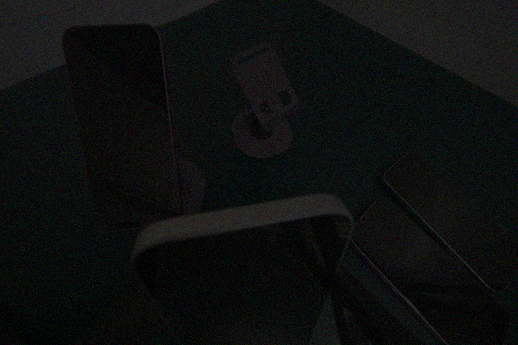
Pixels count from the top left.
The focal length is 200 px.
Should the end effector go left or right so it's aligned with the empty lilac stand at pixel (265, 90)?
right
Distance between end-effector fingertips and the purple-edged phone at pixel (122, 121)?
13.8 cm
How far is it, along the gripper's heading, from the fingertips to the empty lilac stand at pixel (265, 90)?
17.0 cm
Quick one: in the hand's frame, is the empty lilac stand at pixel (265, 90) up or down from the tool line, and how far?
up 5.3 cm
